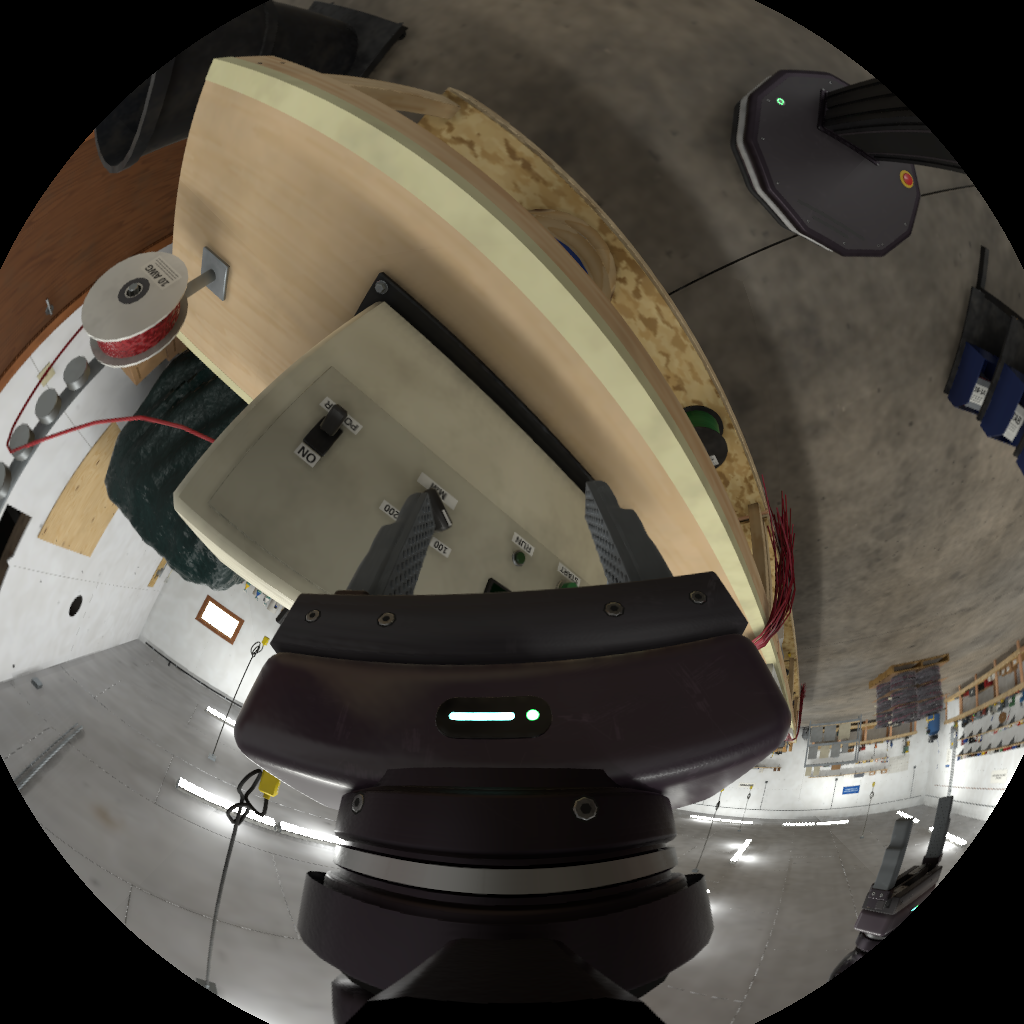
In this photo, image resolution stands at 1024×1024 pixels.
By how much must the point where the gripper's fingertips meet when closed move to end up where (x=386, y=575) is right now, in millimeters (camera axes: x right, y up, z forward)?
(-39, -24, -58)

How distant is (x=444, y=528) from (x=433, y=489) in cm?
3.2

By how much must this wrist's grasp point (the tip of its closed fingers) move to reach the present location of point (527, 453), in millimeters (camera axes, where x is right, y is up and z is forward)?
(21, 67, 241)

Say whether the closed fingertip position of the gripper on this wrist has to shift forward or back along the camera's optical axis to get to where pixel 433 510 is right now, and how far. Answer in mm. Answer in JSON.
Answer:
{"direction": "forward", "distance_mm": 103}

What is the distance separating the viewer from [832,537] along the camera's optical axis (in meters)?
1.358

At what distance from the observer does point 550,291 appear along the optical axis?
27.3 centimetres

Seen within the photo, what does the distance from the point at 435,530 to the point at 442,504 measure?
2.4 centimetres

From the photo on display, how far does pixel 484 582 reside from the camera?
0.317 meters

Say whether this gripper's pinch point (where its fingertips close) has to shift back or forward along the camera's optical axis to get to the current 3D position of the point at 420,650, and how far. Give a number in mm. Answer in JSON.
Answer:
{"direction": "back", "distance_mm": 101}

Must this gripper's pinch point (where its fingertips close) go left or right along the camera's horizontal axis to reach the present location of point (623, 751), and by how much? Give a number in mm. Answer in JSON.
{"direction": "right", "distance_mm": 19}

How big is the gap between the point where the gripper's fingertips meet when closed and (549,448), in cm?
28.3

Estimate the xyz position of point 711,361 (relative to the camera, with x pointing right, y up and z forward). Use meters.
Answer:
(0.725, 0.547, 1.011)

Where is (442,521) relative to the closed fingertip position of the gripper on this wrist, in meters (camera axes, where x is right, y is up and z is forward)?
(-0.053, -0.011, 0.103)

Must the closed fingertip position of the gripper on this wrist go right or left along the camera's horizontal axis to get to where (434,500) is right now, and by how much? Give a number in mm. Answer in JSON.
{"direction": "left", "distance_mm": 59}

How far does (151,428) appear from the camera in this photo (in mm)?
1286

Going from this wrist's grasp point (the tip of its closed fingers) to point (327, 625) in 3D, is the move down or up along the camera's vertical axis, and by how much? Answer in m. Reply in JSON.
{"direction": "down", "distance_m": 0.030}

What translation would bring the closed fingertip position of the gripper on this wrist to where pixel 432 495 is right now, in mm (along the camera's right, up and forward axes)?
(-61, 9, 101)

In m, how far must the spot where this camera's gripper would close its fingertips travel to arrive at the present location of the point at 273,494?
0.176

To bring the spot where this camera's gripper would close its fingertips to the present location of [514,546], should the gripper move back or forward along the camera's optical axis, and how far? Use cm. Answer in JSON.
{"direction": "forward", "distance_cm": 18.9}
